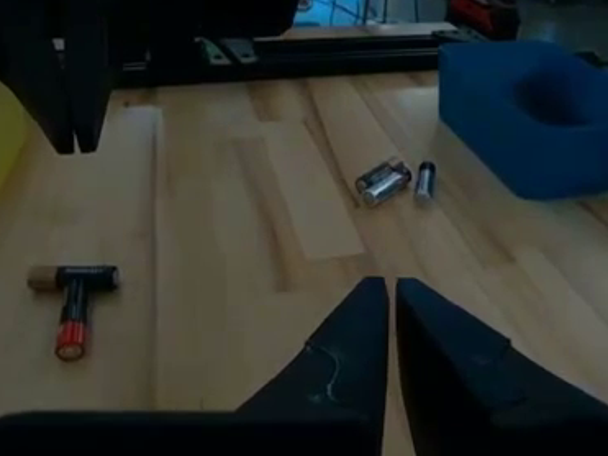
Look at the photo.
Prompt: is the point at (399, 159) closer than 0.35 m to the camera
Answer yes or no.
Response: No.

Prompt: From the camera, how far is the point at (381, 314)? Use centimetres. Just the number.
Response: 8.5

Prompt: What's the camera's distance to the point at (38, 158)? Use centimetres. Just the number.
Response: 44.5

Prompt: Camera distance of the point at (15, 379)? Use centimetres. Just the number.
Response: 27.3

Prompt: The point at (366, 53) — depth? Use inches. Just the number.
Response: 24.3

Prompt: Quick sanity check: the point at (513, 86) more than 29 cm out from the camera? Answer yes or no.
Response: Yes.

